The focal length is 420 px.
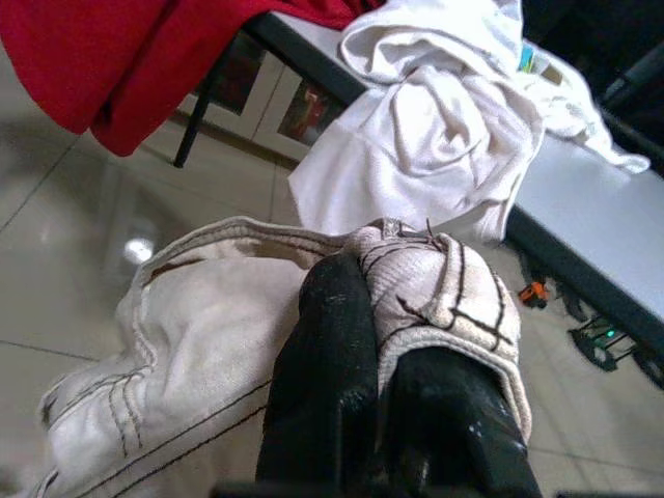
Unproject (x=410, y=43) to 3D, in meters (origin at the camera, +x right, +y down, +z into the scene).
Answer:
(0.050, -0.138, 0.277)

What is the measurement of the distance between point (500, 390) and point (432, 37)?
0.275m

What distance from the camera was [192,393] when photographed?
0.105m

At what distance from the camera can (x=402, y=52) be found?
27.9cm

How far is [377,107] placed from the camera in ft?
0.840

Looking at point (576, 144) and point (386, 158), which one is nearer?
point (386, 158)

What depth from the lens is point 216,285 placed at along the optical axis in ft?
0.423

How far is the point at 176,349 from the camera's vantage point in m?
0.117

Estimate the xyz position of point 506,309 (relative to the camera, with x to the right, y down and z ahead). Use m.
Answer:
(0.028, 0.010, 0.070)

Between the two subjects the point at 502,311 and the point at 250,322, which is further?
the point at 250,322

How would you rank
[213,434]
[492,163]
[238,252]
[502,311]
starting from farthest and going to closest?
[492,163]
[238,252]
[213,434]
[502,311]

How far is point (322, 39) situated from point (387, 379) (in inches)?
10.71

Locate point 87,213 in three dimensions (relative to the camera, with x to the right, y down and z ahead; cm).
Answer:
(-61.4, -9.5, 104.5)

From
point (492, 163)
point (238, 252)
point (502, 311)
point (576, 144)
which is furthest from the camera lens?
point (576, 144)

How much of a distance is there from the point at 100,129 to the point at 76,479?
0.314 meters

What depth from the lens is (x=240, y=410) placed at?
0.099m

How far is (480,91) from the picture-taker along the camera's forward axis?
28.1 centimetres

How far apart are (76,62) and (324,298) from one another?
30.5 centimetres

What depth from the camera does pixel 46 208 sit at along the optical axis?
996 mm

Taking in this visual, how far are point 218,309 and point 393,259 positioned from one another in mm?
63

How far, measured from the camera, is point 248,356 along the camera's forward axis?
10.4cm

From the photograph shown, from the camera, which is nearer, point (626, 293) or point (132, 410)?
point (132, 410)
